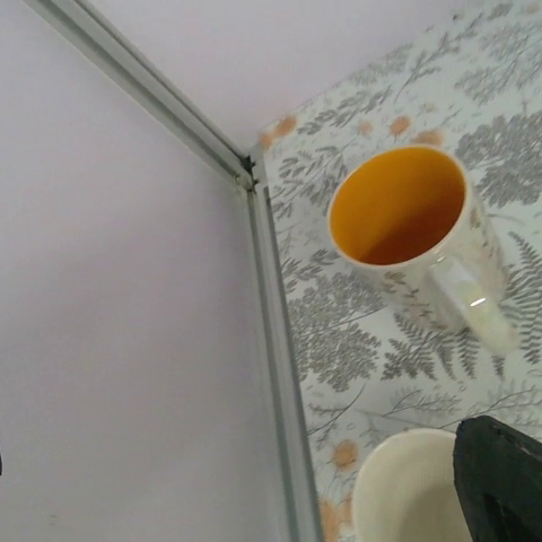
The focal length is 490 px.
Operator: If the mug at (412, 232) slid sideways at a constant speed, which way, left or right, would get it out of the photo sooner?
A. right
B. left
Robot: A
Operator: If objects were handed over in order from the top of the image to the bottom, which of the handle or the cup would be handed over last?
A. the cup
B. the handle
Robot: A
